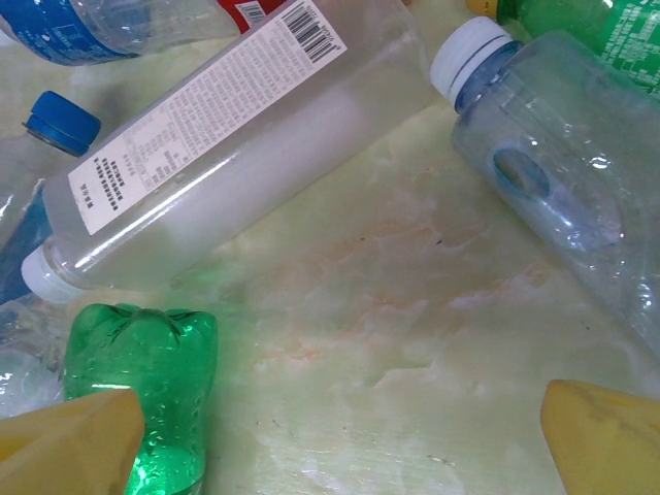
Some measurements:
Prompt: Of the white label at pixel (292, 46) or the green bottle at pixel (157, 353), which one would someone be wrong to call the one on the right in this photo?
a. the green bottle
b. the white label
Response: a

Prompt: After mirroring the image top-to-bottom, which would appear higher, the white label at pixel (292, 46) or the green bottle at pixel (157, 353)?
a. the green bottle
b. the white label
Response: a

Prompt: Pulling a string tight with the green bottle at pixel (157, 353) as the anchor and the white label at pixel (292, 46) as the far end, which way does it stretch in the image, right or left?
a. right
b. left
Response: a

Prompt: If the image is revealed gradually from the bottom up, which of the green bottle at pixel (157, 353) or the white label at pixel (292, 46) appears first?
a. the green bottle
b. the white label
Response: a

